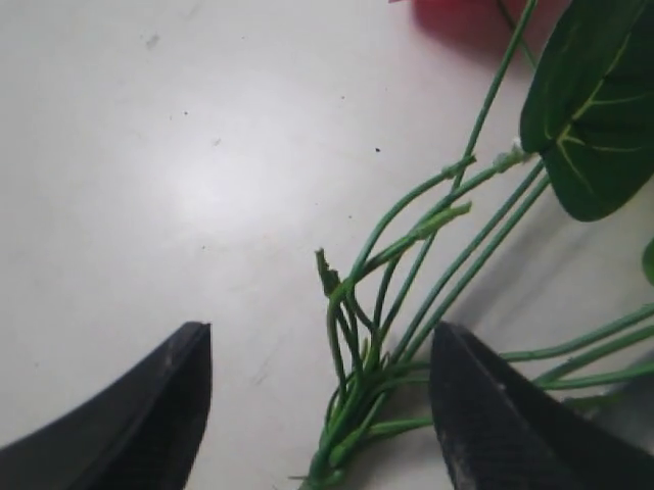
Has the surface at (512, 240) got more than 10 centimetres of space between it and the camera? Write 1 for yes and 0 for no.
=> 1
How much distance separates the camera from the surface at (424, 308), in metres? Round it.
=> About 0.22 metres.
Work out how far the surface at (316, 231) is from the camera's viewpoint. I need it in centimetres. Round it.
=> About 25 centimetres.
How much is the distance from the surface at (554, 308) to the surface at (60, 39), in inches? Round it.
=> About 15 inches.
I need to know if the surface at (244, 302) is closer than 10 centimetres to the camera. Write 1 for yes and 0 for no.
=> 0
